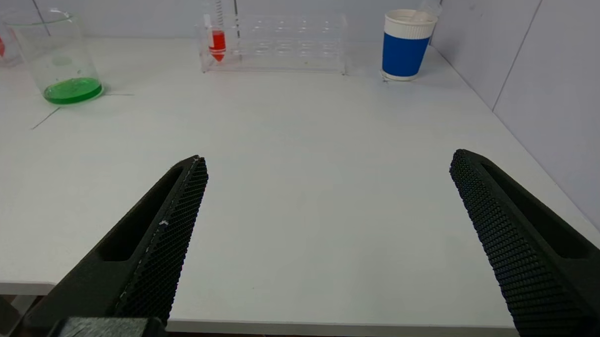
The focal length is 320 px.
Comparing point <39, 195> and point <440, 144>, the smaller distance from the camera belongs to point <39, 195>.
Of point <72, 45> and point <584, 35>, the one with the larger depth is point <72, 45>.
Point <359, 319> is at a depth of 20.8 cm.
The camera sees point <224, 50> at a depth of 53.2 cm.
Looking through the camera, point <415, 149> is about 36.0 cm away.
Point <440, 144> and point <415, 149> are 3.4 cm apart.
